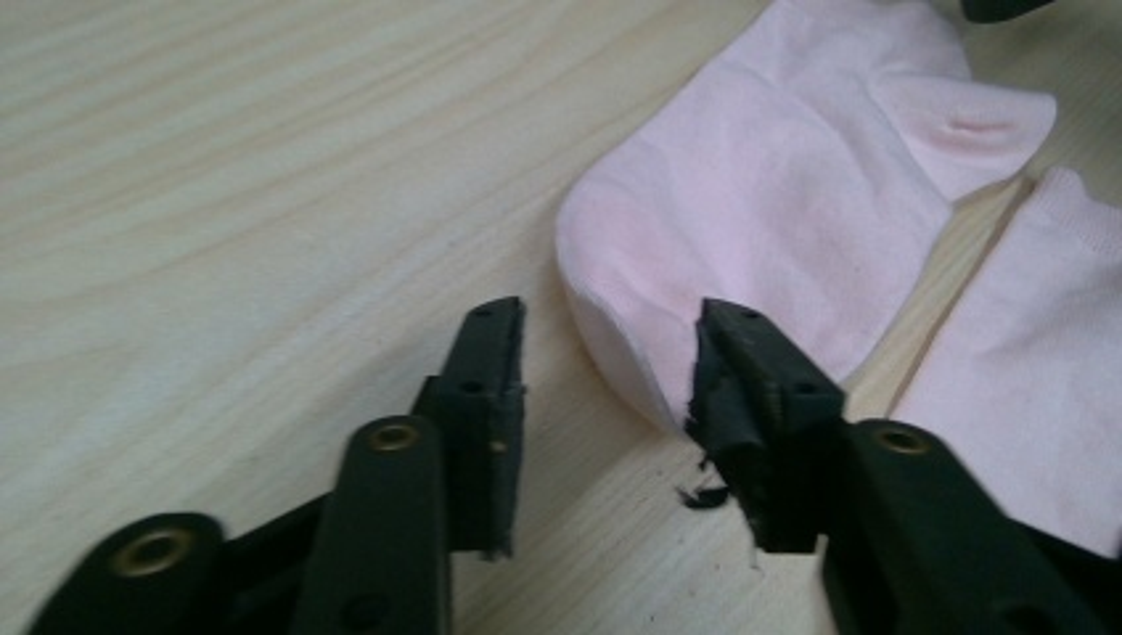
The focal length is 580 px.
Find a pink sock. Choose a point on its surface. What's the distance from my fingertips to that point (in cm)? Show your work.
Where the fingertips would meet: pixel (610, 355), depth ≈ 11.4 cm
Pink sock: pixel (766, 205), depth ≈ 14.7 cm
Forward = object depth - fingertip depth = 14.7 - 11.4 = 3.3 cm
Right of the fingertips ≈ 4.3 cm
Down from the fingertips ≈ -3.6 cm
Straight-line distance = √(forward² + right² + down²) = √(3.3² + 4.3² + (-3.6)²) = 6.5 cm
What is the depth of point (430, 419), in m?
0.073
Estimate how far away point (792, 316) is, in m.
0.134
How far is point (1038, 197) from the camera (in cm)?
18.1
